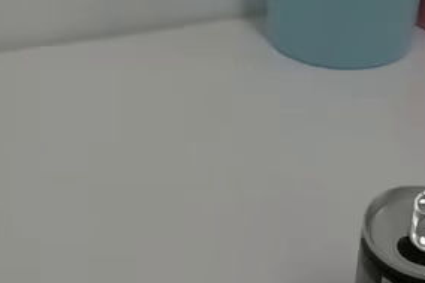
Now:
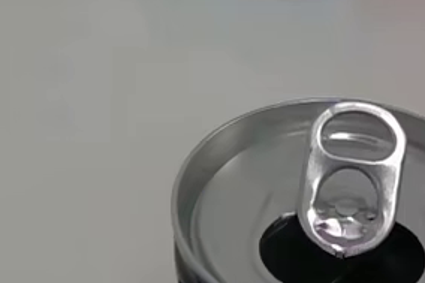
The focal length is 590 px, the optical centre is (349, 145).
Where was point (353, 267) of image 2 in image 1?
out of view
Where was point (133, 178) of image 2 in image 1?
[275, 207]
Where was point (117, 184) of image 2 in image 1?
[266, 210]
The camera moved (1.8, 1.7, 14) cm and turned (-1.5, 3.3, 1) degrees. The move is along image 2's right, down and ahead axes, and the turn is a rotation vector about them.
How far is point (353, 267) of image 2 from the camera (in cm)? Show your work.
In image 1: out of view, so can't triangulate
Depth by eye ≈ 8.4 cm
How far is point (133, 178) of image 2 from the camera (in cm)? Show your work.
In image 1: (275, 207)
Lens distortion: small
Corrected for the turn = (275, 207) rotated by (1.5, -3.3, -1) degrees = (241, 193)
Disparity in x = 241 - 133 = 108 px
Pixels from centre = 241 - 349 = -108 px
Depth = (focal length * move right - pixels from centre * move ahead) / disparity = (590 * 1.8 - (-108) * 14) / 108 = (1062 - (-1512)) / 108 = 2574 / 108 = 23.8 cm
